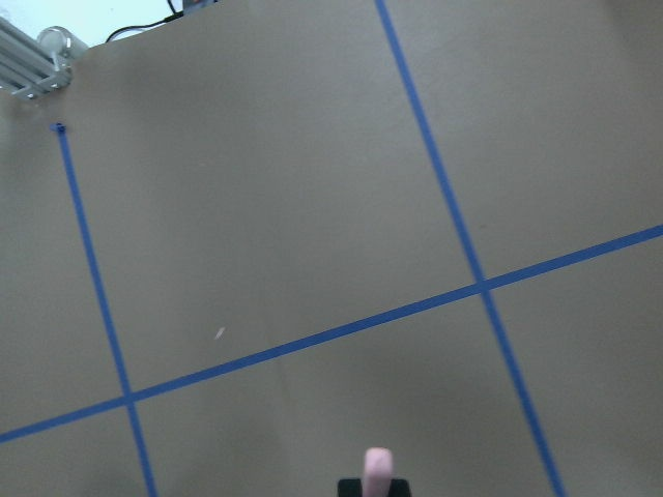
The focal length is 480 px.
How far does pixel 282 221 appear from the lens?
0.515 meters

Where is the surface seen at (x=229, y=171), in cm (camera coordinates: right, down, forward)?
(-11.5, -8.4, 53.1)

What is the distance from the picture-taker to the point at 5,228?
0.568 m

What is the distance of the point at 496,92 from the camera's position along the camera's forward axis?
49.3 centimetres

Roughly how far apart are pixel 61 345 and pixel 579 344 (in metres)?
0.547

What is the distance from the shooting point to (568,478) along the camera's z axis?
442mm

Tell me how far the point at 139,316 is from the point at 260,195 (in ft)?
0.622

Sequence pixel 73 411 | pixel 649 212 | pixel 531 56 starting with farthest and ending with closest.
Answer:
pixel 73 411
pixel 531 56
pixel 649 212

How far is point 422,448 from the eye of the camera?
1.527 feet

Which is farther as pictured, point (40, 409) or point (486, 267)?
point (40, 409)

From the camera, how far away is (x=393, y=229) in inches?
19.47

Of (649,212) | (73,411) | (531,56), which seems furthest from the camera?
(73,411)

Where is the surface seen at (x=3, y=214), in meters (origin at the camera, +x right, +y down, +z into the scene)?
(-0.394, -0.038, 0.571)

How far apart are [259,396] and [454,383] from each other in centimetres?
19.8

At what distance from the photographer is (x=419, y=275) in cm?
48.5

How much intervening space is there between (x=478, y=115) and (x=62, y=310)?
505mm

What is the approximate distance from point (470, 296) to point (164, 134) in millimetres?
383

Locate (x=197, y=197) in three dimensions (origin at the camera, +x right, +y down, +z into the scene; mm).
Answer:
(-151, -55, 534)

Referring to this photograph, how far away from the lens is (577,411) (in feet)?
1.466

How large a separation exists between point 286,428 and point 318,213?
0.224 m

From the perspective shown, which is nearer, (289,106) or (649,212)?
(649,212)

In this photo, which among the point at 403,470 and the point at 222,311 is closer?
the point at 403,470

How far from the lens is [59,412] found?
531 millimetres
